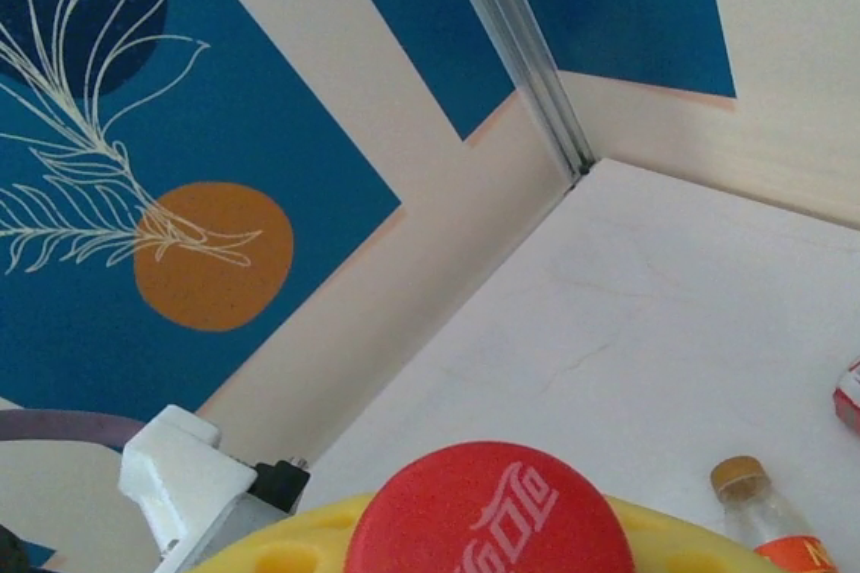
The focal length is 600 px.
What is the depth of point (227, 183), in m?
0.590
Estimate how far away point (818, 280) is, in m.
0.546
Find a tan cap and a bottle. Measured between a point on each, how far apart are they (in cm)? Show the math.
Tan cap: at (740, 471), depth ≈ 44.9 cm
Bottle: at (765, 522), depth ≈ 42.2 cm
Gap in the image plane ≈ 2.9 cm
Depth gap = 44.9 − 42.2 = 2.7 cm
Straight-line distance = √(gap in the image plane² + depth gap²) = √(2.9² + 2.7²) = 4.0 cm
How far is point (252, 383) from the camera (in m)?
0.691
